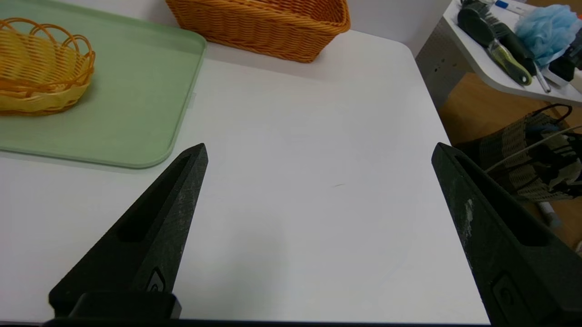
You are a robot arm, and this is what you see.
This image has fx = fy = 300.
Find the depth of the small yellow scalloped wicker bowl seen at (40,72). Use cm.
I'd estimate 33.6 cm.
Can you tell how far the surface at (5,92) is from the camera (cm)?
Roughly 26.9 cm.
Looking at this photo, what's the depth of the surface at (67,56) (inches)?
That's 13.3 in.
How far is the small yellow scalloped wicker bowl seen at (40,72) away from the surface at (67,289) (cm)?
Approximately 39.2 cm.
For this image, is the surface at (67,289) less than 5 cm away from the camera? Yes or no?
No.
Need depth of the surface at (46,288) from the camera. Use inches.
About 9.0 in from the camera.
